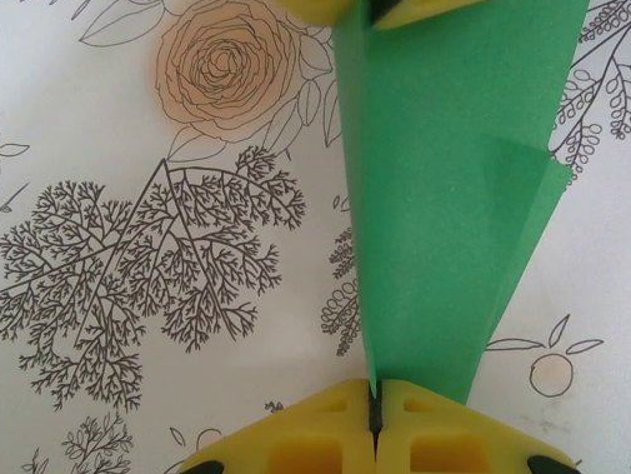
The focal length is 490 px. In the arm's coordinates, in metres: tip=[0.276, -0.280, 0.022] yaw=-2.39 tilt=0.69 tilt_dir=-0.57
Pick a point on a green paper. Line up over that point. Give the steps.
Green paper: pixel (450, 96)
Spot straight below the gripper: (382, 399)
Offset right in the picture ≈ 0.017 m
Offset up in the picture ≈ 0.061 m
Picture right, in the arm's axes = (cos(yaw), sin(yaw)) = (cos(-2.39), sin(-2.39)) = (-0.731, -0.683)
Picture up, in the arm's axes = (-sin(yaw), cos(yaw)) = (0.683, -0.731)
Move = offset right × picture right + offset up × picture up = 0.017 × (-0.731, -0.683) + 0.061 × (0.683, -0.731) = (0.029, -0.056) m
New position = tip + move = (0.276, -0.280) + (0.029, -0.056) = (0.305, -0.336) m
Length of the move = √(0.029² + (-0.056)²) = 0.063 m
Already lined up (within 0.02 m)? 0.063 ≥ 0.02, so no
